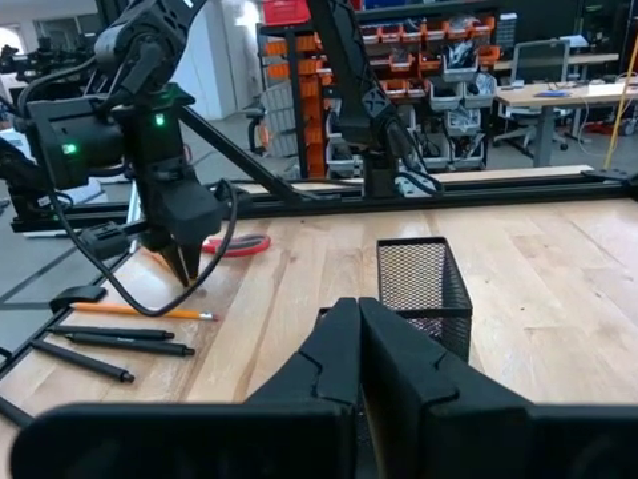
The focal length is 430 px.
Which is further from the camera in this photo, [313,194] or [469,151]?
[469,151]

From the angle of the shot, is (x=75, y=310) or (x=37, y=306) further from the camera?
(x=37, y=306)

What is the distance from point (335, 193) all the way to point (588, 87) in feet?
6.86

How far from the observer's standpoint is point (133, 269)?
554mm

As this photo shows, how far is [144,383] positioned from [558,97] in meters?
2.26

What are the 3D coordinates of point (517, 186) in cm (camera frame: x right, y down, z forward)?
(30.2, -8.0, 66.0)

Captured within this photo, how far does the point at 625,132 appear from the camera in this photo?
138.02 inches

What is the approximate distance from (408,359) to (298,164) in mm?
2597

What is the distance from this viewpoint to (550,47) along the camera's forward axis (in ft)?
11.13

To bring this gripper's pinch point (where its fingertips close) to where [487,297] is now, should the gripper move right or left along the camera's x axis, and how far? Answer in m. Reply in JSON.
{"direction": "right", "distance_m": 0.155}

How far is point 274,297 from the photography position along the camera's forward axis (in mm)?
464

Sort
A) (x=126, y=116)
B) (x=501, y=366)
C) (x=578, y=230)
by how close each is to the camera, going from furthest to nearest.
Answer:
1. (x=578, y=230)
2. (x=126, y=116)
3. (x=501, y=366)

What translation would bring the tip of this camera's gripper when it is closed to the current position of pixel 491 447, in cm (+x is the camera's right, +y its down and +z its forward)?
(0.7, 0.0, -7.0)

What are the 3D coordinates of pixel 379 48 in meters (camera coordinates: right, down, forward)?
(0.288, -0.911, 2.069)

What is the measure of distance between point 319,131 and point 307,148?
12.2 cm

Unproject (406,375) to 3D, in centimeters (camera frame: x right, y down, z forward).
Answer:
(1.3, 2.1, 6.6)

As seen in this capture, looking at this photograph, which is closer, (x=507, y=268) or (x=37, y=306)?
(x=507, y=268)

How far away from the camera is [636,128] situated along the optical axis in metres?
3.50

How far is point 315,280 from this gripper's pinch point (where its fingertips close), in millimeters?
381

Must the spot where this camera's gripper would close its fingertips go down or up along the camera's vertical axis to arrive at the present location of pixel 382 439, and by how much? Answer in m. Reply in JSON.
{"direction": "down", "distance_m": 0.018}

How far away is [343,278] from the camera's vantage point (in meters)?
0.49

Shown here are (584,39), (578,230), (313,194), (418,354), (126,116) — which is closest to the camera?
(418,354)

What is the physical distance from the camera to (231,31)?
4.60 meters

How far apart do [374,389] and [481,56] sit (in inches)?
85.60

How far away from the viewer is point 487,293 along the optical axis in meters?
0.43

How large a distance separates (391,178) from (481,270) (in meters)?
0.23

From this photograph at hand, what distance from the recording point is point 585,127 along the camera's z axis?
355.0 centimetres
